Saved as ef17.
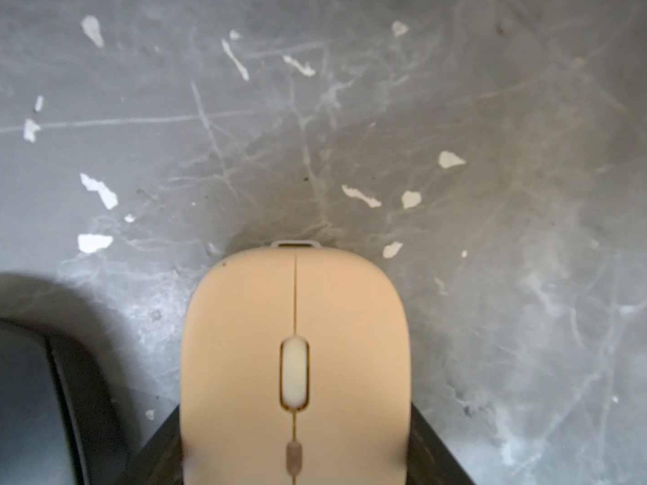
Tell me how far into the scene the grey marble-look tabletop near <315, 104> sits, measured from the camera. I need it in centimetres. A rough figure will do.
7
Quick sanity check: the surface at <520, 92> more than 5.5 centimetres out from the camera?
yep
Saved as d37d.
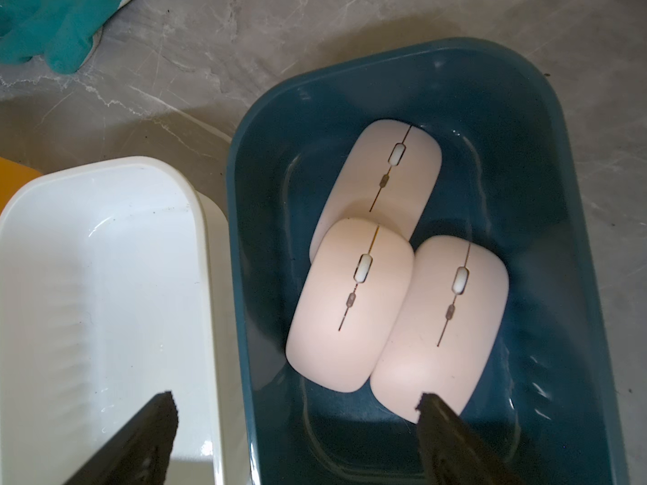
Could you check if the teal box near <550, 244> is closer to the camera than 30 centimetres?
yep
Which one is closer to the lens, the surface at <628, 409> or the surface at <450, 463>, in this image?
surface at <450, 463>
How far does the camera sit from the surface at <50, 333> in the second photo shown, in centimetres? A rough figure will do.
21
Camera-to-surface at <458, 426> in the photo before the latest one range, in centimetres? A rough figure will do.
10
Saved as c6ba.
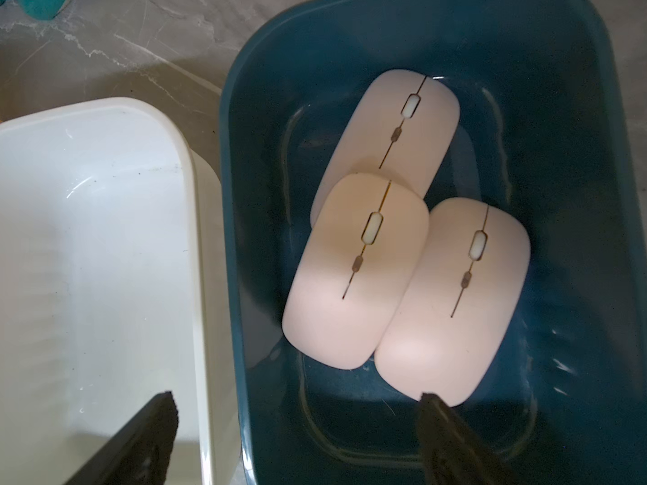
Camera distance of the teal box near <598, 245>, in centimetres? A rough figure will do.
14
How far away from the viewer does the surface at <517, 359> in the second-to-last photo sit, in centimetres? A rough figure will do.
20
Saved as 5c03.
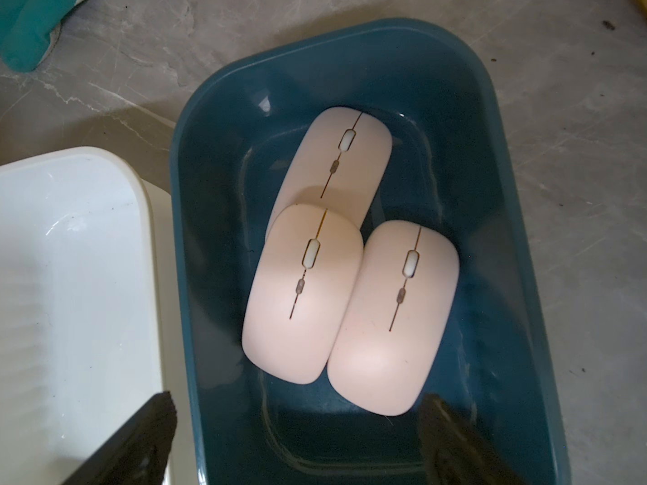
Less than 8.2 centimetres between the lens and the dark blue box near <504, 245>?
nope
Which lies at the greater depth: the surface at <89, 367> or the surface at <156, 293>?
surface at <89, 367>
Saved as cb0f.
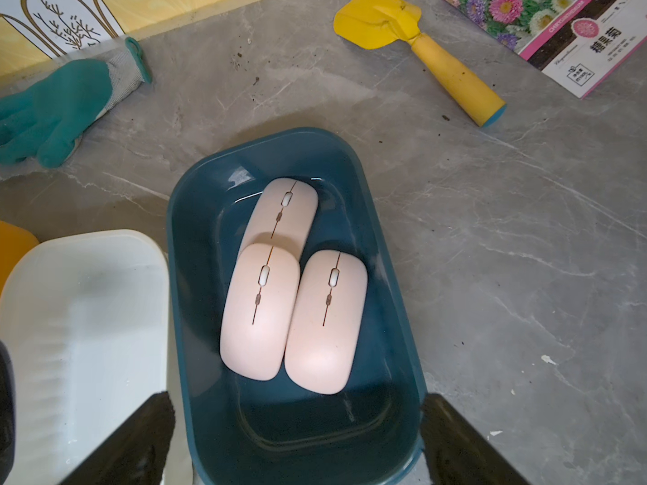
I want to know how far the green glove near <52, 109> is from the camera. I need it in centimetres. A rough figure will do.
33
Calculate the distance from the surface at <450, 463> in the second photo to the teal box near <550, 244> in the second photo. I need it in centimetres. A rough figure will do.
12
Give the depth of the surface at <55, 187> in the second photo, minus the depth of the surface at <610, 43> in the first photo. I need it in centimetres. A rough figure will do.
11
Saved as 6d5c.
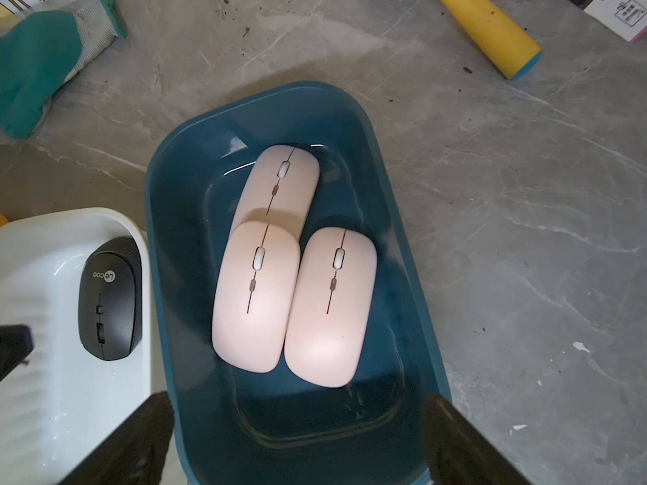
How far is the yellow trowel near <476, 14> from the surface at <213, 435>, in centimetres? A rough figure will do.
35
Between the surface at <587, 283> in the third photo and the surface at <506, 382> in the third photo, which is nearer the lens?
surface at <587, 283> in the third photo
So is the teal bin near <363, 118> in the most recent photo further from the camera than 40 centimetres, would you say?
nope
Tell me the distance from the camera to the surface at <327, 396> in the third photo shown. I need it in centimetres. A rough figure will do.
20
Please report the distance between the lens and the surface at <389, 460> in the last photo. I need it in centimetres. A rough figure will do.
20
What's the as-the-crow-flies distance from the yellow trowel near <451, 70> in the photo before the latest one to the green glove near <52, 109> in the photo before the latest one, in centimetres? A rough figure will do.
44
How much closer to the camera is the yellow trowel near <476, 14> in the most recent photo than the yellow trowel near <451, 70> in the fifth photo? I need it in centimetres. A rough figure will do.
5
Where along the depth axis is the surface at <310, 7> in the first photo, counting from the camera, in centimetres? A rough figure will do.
7
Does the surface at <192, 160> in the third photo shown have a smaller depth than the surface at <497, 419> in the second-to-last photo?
yep
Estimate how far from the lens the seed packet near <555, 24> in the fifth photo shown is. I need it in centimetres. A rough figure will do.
32
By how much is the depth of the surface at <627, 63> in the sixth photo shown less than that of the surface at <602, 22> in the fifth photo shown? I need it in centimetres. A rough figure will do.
6
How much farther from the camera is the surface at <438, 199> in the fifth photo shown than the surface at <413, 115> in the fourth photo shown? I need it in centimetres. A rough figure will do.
9
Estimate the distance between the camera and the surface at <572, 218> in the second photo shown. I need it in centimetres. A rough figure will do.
15
